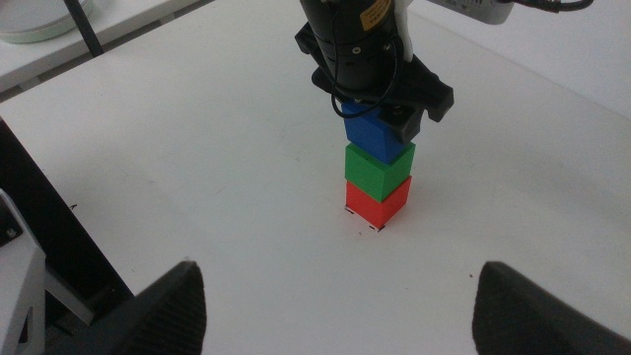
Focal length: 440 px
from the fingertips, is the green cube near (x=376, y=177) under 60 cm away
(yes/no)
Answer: Yes.
